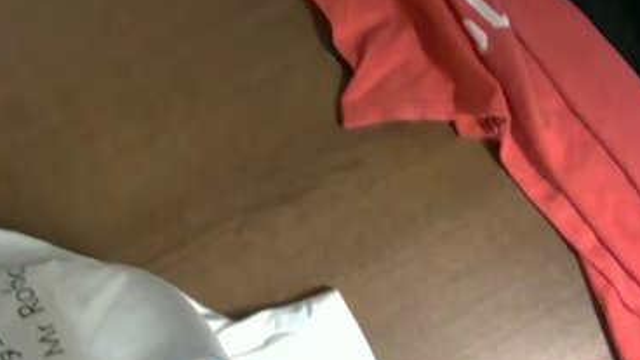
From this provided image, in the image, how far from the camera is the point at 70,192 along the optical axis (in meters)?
0.375

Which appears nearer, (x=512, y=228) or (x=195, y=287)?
(x=195, y=287)

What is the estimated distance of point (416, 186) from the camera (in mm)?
418

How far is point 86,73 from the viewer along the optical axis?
400mm

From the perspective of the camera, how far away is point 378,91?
426 millimetres

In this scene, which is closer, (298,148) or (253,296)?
(253,296)

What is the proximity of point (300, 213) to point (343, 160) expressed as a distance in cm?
5.0

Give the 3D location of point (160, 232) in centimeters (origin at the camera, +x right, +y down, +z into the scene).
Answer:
(-11.0, 3.6, 37.9)

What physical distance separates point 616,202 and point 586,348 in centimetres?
10.2

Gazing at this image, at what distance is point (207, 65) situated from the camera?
0.417 m

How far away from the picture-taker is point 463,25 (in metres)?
0.436

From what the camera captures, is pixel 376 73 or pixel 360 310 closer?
pixel 360 310

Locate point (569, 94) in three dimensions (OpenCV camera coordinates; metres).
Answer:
(0.173, -0.060, 0.432)

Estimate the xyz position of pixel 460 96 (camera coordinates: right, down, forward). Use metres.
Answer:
(0.098, -0.060, 0.427)

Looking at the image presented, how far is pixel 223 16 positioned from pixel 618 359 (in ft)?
1.204

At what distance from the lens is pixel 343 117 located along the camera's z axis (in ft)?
1.377

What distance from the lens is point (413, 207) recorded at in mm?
414

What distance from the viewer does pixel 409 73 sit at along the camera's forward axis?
430 millimetres

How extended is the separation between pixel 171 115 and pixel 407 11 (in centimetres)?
19.2

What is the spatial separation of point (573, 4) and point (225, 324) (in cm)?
34.9

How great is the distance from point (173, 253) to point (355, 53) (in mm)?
199
